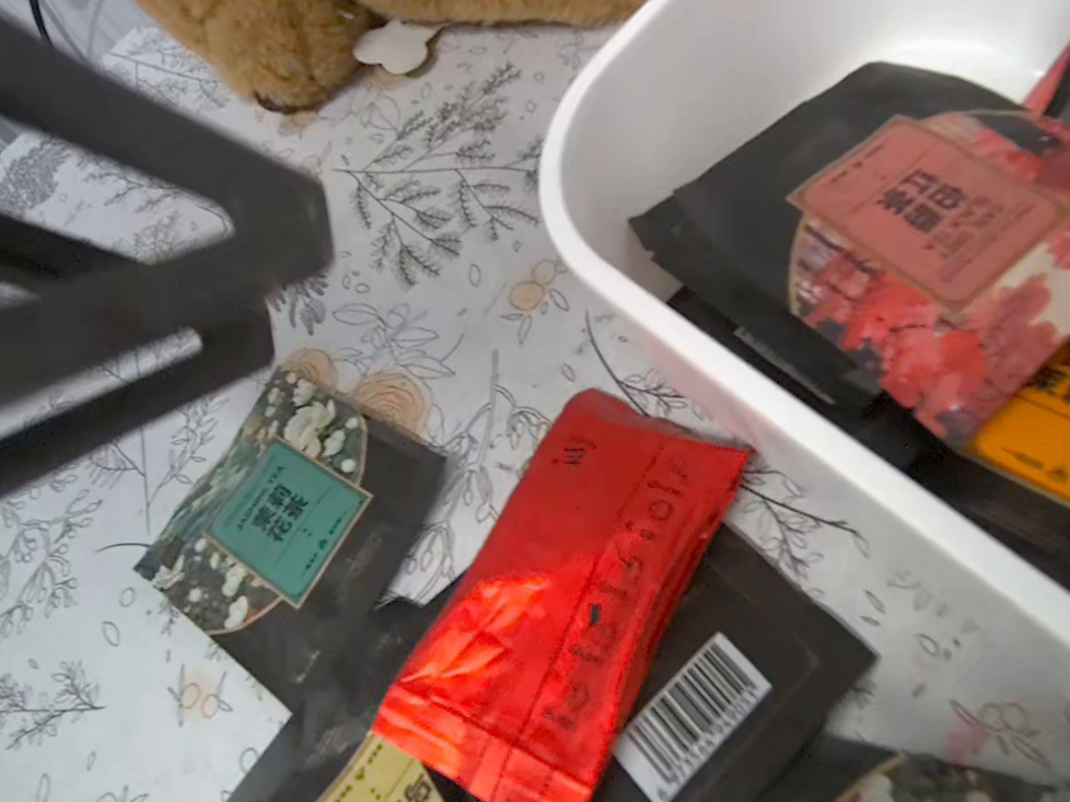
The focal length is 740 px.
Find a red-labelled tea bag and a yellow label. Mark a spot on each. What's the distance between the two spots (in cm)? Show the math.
Red-labelled tea bag: at (512, 696), depth ≈ 16.4 cm
Yellow label: at (1051, 441), depth ≈ 14.8 cm
Offset in the image plane ≈ 12.2 cm
Depth offset = 16.4 − 14.8 = 1.6 cm
Distance = √(offset in the image plane² + depth offset²) = √(12.2² + 1.6²) = 12.3 cm
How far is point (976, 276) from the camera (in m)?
0.159
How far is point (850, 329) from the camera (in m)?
0.163
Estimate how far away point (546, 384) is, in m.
0.230
